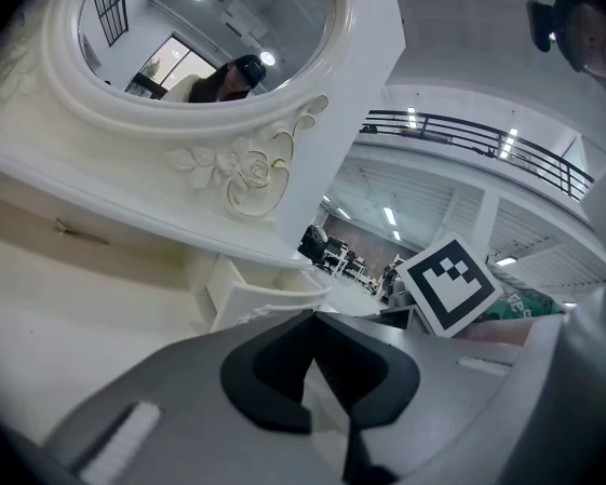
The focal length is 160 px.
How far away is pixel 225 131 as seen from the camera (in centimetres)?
20.3

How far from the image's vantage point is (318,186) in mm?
463

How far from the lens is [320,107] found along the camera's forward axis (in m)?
0.293

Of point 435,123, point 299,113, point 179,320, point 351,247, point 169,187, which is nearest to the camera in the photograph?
point 179,320

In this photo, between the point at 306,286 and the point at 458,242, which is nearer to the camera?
the point at 458,242

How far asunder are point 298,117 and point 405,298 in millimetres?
351

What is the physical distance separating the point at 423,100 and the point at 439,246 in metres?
5.201

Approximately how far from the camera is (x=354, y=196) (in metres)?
4.147

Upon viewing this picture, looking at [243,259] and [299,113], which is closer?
[243,259]

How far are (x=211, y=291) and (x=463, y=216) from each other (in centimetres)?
390.3

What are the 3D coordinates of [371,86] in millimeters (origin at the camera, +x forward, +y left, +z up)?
(417, -240, 564)

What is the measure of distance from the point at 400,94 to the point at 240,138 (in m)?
5.290

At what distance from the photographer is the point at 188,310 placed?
17.1 cm

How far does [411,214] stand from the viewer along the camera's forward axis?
138.34 inches

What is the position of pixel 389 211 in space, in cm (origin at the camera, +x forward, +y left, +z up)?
(389.6, -226.6, 81.5)

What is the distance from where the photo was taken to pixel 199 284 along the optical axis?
0.648 feet

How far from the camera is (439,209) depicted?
2743 mm

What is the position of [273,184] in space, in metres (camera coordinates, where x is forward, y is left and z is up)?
(0.315, 0.060, 0.117)

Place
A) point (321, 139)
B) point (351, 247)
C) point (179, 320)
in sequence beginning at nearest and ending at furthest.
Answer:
point (179, 320) → point (321, 139) → point (351, 247)

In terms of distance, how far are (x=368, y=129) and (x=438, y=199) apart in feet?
6.665

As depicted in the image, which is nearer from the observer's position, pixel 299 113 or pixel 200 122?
pixel 200 122

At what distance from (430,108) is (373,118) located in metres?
1.783

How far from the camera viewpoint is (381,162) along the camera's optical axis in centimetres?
232.5
